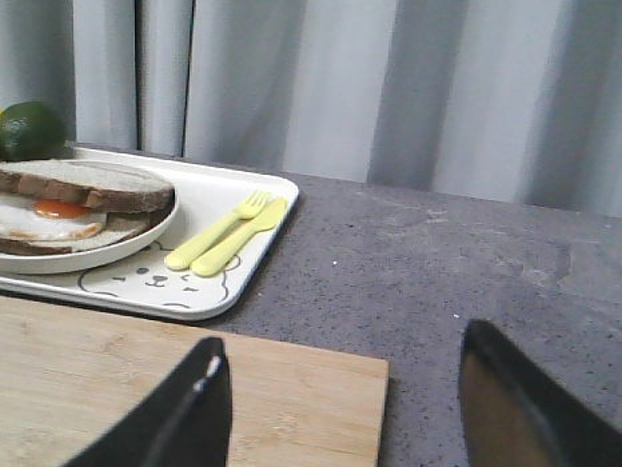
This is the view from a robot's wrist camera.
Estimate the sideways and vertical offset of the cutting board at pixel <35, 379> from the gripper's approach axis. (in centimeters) Left: 17.9 cm, down: 16.2 cm
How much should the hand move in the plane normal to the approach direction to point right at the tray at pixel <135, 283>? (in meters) Left: 0.163 m, down: 0.171 m
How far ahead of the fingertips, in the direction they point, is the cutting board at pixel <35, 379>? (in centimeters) 22.3 cm
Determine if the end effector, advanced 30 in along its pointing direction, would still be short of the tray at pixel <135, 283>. No
